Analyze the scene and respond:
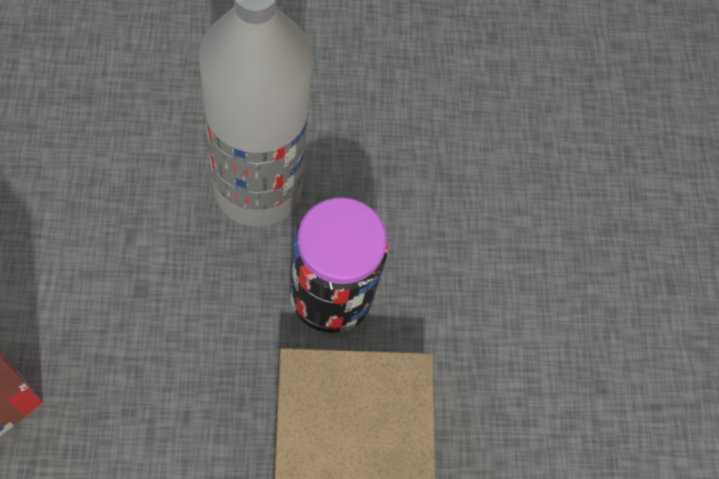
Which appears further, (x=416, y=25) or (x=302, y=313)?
(x=416, y=25)

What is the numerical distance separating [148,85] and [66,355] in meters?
0.293

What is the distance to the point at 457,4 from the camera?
106.5 centimetres

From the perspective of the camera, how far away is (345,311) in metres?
0.842

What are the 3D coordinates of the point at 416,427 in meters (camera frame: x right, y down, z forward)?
(0.048, 0.160, 0.812)

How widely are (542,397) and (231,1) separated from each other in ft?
1.740

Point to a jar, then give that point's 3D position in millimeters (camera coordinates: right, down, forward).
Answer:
[337, 264], at (-18, 20, 775)

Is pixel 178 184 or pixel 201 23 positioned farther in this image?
pixel 201 23

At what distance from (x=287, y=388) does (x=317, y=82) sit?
352 mm

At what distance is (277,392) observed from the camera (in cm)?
87.8

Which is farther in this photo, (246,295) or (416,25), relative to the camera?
(416,25)

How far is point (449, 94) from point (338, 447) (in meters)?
0.410

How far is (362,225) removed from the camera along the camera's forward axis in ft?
2.593

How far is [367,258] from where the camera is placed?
0.779m

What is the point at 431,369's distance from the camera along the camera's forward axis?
2.732 ft

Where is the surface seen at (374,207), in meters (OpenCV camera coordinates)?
(0.015, -0.032, 0.959)

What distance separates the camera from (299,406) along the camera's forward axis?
80.9 centimetres

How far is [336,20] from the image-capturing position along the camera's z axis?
1.041 m
